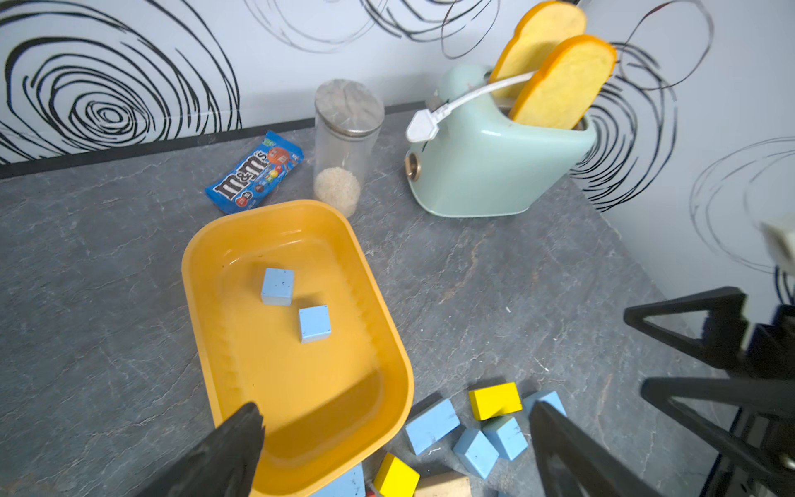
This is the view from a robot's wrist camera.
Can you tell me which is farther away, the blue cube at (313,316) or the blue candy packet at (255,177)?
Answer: The blue candy packet
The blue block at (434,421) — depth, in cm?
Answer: 30.6 centimetres
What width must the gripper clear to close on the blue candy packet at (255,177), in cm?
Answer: 5.7 centimetres
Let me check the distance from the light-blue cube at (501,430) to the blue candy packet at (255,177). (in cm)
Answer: 41.8 centimetres
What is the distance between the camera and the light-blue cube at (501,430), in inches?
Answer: 12.1 inches
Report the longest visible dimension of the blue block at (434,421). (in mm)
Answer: 59 millimetres
